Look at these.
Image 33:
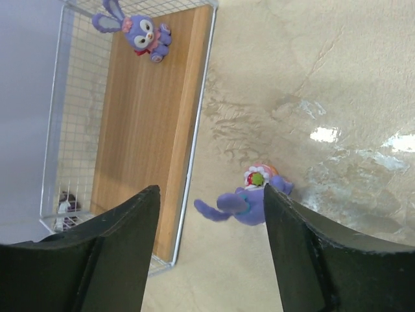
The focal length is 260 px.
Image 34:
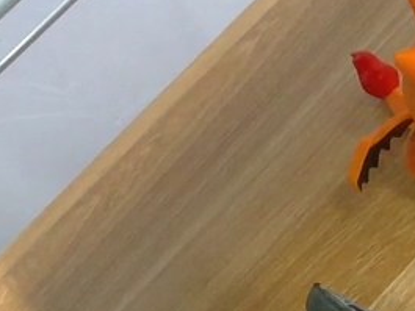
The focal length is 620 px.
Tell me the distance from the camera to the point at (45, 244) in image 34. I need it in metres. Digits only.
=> 0.295
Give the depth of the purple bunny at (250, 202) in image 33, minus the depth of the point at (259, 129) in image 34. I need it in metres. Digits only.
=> -0.097
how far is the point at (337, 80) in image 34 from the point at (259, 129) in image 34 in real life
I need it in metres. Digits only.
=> 0.040
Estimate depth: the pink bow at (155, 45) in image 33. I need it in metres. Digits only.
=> 0.289
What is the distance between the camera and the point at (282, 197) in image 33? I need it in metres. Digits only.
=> 0.119
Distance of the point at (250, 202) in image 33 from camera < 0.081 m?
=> nope
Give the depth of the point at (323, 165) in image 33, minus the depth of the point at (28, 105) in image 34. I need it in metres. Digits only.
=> -0.294
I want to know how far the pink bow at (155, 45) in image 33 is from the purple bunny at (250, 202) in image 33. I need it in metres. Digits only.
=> 0.212
